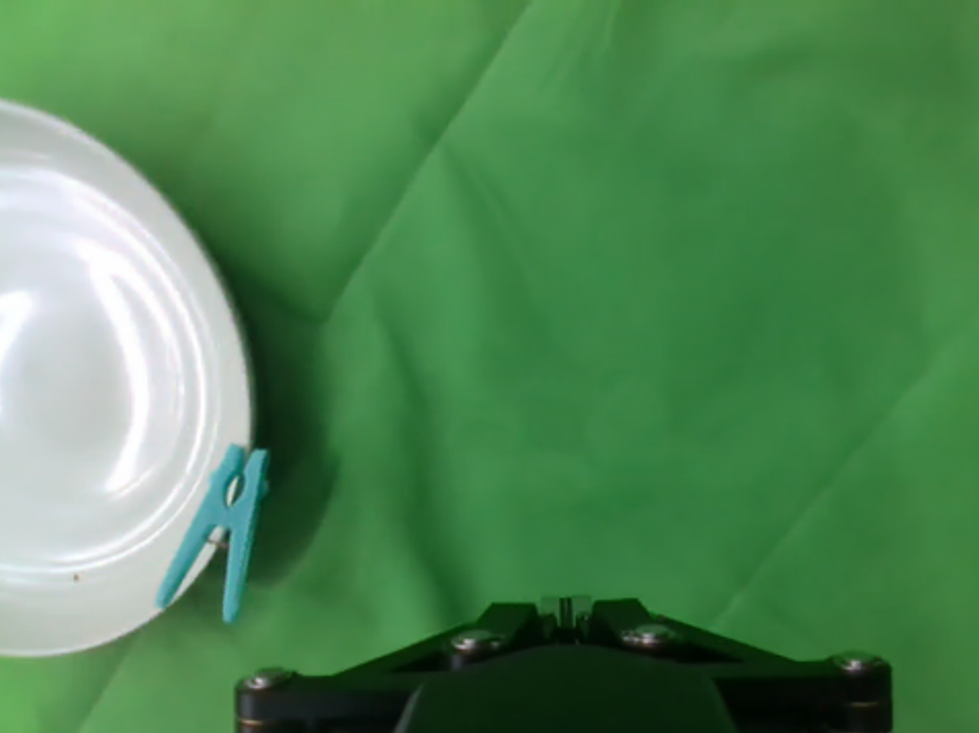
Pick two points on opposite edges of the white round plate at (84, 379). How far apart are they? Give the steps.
Physical size ≈ 18.1 cm
Edges: (84, 136), (84, 648)
Size in pixels = 648 - 136 = 512 px
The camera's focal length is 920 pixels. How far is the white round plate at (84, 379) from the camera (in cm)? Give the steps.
Depth = focal length · physical size / size in pixels = 920 · 18.1 / 512 = 32.5 cm
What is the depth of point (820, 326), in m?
0.314
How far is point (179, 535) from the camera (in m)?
0.334
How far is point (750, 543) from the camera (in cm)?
33.1
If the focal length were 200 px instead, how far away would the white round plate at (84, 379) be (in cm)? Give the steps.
Depth = focal length · physical size / size in pixels = 200 · 18.1 / 512 = 7.1 cm
